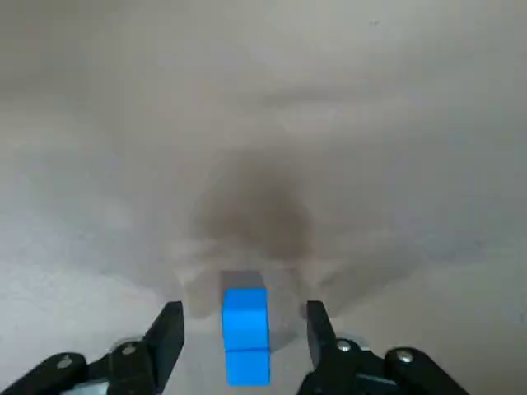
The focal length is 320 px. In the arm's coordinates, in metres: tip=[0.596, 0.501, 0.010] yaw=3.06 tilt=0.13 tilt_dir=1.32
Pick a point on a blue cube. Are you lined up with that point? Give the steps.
Blue cube: pixel (245, 337)
Spot straight below the gripper: (247, 310)
Gap right in the picture ≈ 0.000 m
Gap up in the picture ≈ -0.001 m
Picture right, in the arm's axes = (cos(yaw), sin(yaw)) = (cos(3.06), sin(3.06)) = (-0.997, 0.082)
Picture up, in the arm's axes = (-sin(yaw), cos(yaw)) = (-0.082, -0.997)
Move = gap right × picture right + gap up × picture up = 0.000 × (-0.997, 0.082) + (-0.001) × (-0.082, -0.997) = (0.000, 0.001) m
New position = tip + move = (0.596, 0.501) + (0.000, 0.001) = (0.596, 0.502) m
Length of the move = √(0.000² + 0.001²) = 0.001 m
Lined up (within 0.02 m)? 0.001 < 0.02, so yes
